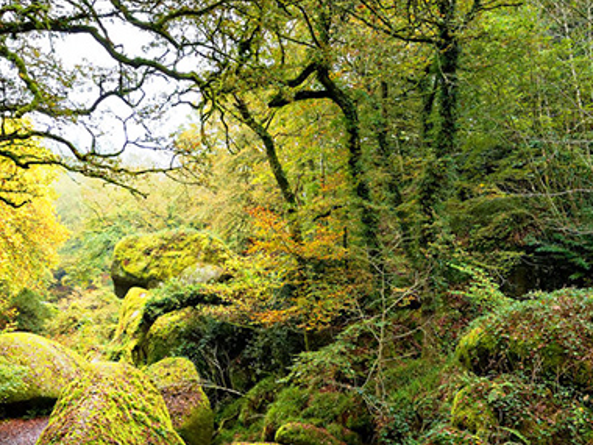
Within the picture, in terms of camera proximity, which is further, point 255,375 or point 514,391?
point 255,375

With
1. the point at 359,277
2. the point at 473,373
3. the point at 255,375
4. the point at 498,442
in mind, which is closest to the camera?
the point at 498,442

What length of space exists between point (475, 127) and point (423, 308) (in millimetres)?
5379

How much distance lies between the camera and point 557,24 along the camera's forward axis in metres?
13.4

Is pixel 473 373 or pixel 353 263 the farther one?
pixel 353 263

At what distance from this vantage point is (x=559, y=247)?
1177cm

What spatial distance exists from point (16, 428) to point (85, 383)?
4133 mm

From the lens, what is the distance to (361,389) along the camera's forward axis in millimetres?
8203

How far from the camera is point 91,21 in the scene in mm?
5398

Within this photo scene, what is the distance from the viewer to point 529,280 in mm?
12370

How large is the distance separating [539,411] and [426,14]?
481 centimetres

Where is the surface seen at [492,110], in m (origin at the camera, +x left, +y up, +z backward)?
(-4.46, 2.60, -12.50)

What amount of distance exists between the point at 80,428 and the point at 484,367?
574 centimetres

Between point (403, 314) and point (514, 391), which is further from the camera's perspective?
point (403, 314)

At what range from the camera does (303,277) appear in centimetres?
1071

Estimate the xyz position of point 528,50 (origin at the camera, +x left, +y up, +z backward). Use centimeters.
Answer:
(-494, 373, -1189)

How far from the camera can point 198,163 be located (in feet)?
21.3

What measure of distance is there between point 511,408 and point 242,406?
7.39 m

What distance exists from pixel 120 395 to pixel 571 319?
21.2 feet

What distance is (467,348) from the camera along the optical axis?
719 centimetres

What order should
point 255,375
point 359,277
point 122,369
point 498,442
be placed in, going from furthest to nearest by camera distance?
point 255,375
point 359,277
point 122,369
point 498,442

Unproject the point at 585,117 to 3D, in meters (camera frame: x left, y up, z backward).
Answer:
(-6.70, 2.43, -13.01)

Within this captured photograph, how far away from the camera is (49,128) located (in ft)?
18.2
